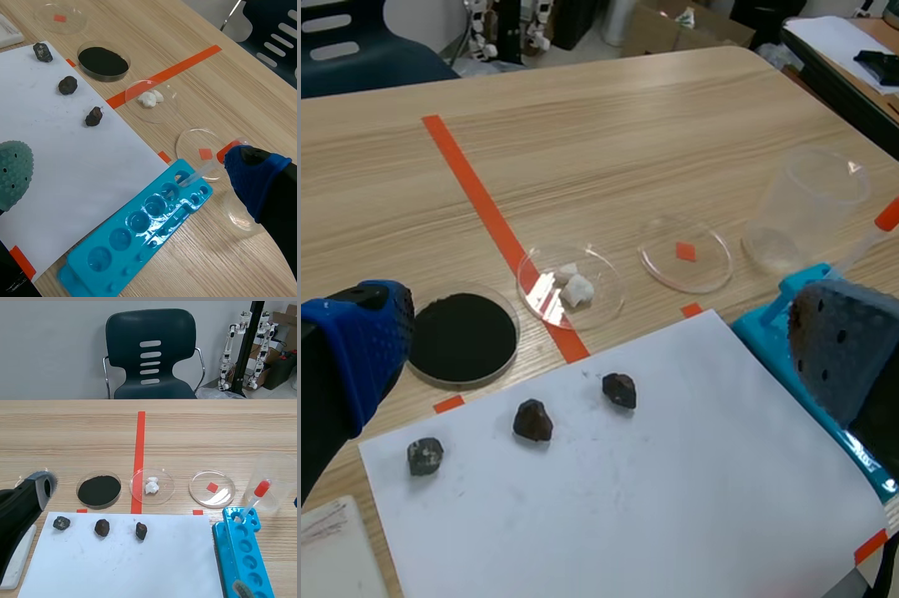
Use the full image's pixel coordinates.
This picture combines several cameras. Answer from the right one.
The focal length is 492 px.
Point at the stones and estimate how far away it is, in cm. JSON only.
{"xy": [533, 422], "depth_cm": 32.0}
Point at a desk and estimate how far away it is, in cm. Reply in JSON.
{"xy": [308, 187], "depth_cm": 43.5}
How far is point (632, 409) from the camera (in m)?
0.353
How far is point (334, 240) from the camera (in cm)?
40.5
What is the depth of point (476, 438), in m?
0.324
